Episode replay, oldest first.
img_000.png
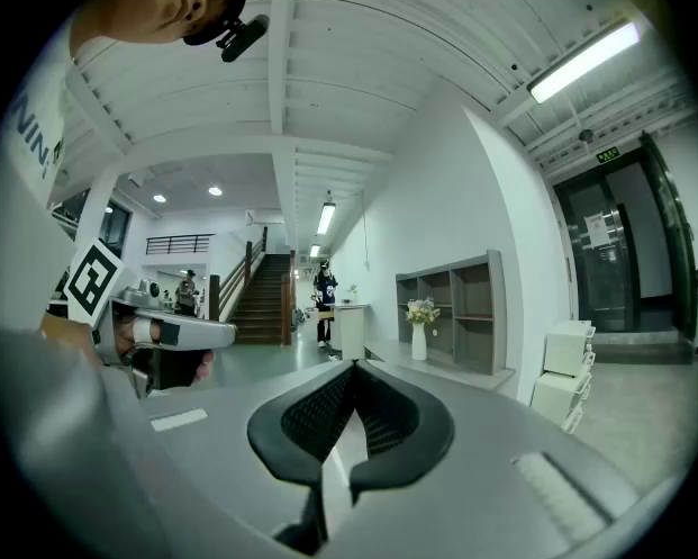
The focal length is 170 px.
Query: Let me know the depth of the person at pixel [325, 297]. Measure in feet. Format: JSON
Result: {"value_ft": 8.9}
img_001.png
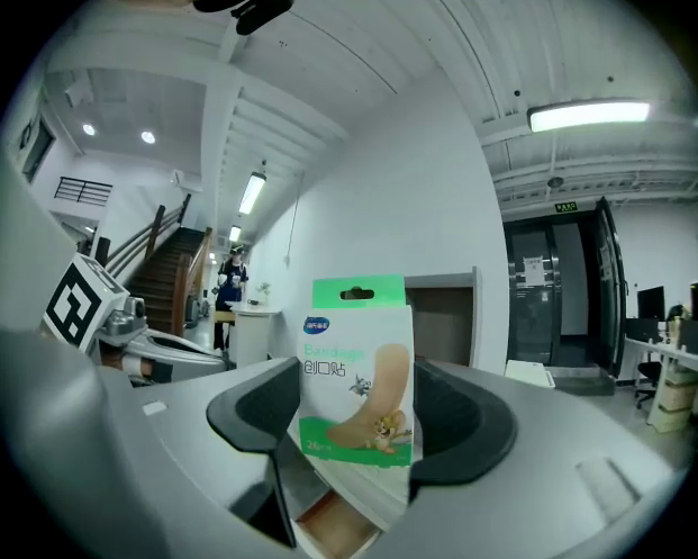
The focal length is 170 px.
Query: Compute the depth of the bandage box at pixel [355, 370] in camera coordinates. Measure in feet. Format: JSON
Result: {"value_ft": 0.3}
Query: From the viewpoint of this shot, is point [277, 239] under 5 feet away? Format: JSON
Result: {"value": false}
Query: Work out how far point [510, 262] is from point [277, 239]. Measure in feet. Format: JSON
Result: {"value_ft": 11.9}
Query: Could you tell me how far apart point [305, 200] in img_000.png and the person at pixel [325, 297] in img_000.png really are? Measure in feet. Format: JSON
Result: {"value_ft": 5.9}
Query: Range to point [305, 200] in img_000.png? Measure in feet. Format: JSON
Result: {"value_ft": 9.5}
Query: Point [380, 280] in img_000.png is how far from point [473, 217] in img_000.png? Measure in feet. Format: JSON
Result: {"value_ft": 4.4}
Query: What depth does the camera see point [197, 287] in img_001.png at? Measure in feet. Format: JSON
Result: {"value_ft": 10.1}
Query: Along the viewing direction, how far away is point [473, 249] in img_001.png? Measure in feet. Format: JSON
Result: {"value_ft": 1.7}
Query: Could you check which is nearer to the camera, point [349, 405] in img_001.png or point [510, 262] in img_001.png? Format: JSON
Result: {"value": "point [349, 405] in img_001.png"}
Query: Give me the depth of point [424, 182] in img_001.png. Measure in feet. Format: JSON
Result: {"value_ft": 2.3}
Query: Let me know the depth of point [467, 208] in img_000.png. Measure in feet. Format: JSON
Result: {"value_ft": 2.8}
